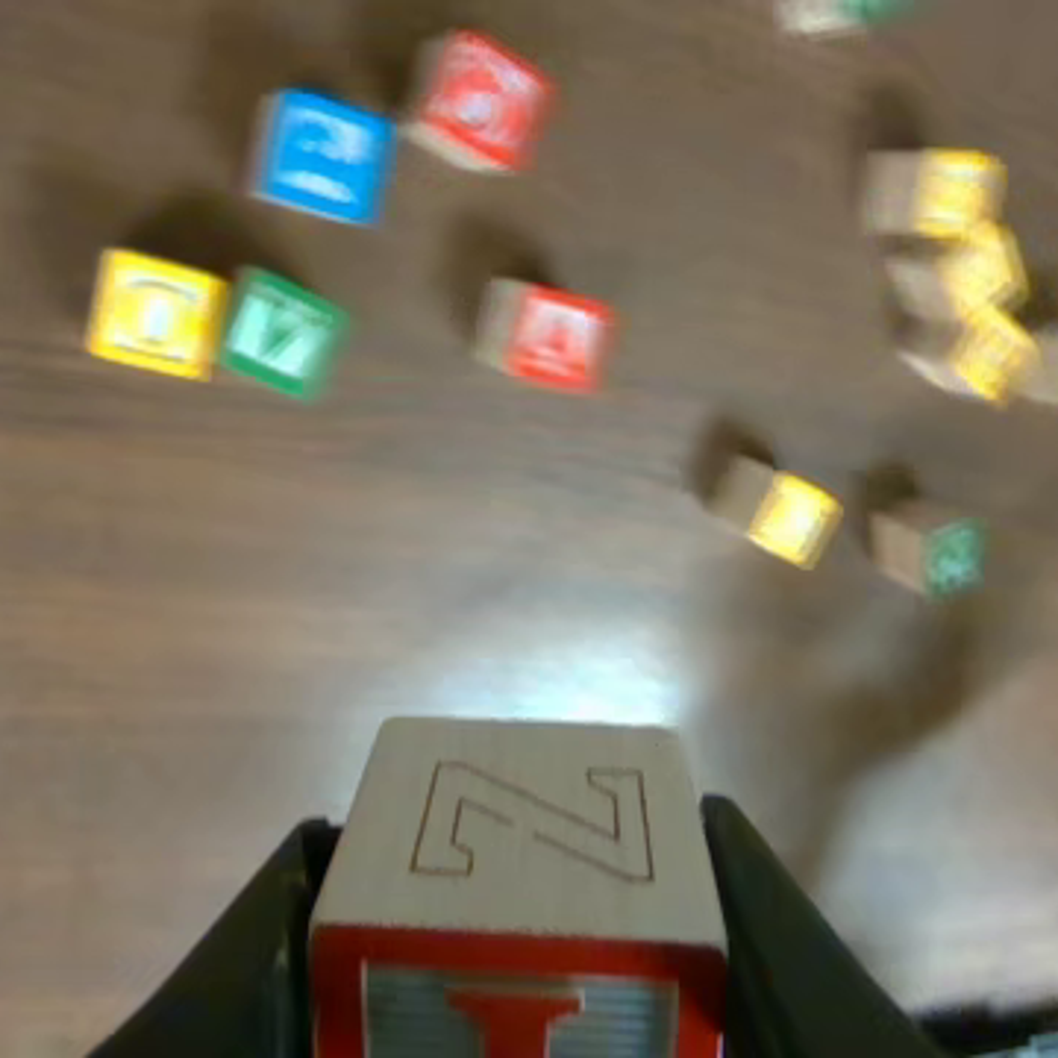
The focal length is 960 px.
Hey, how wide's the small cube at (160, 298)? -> 34 millimeters
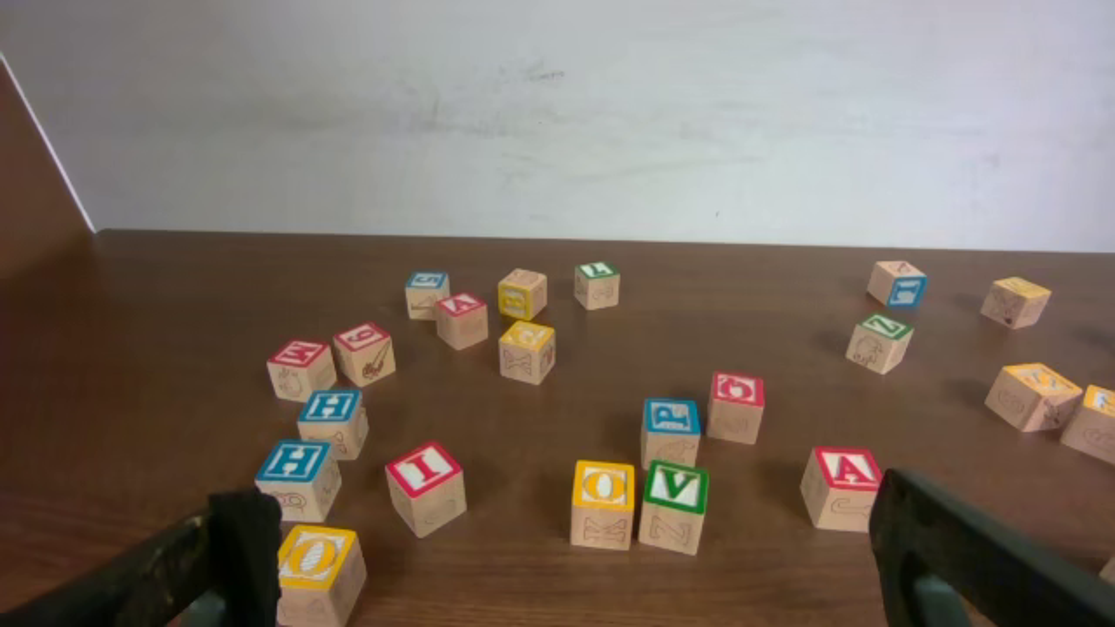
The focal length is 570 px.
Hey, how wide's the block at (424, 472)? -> 37 millimeters
